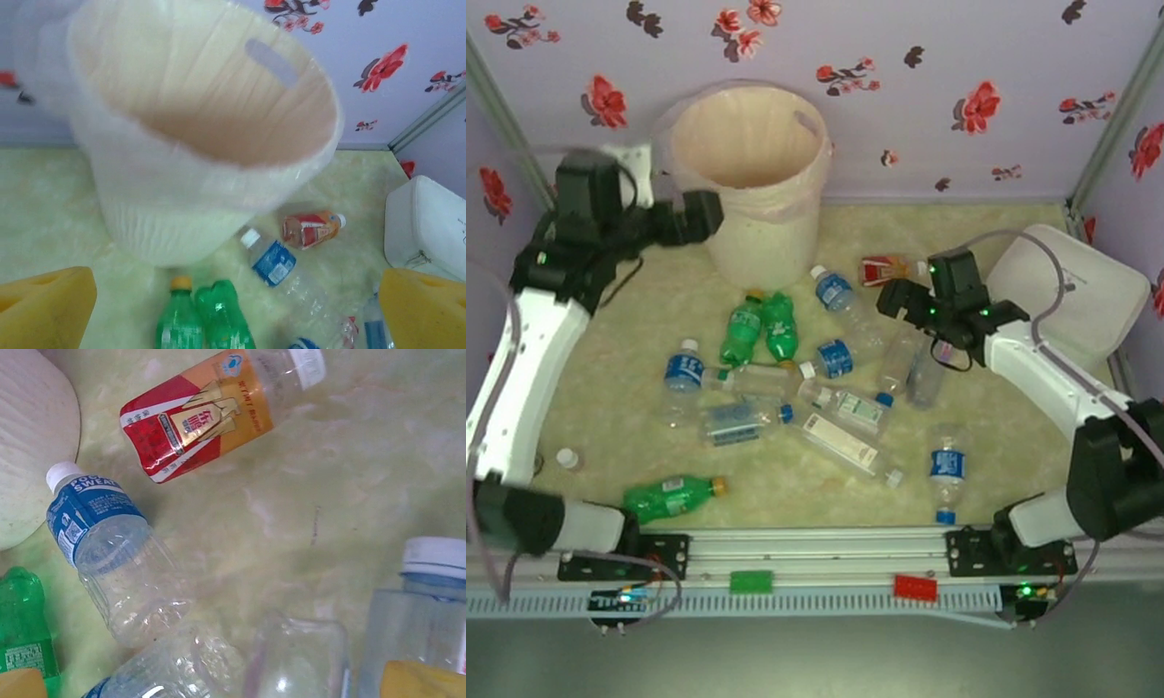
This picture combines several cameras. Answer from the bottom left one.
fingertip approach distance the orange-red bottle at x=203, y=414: 6.1 in
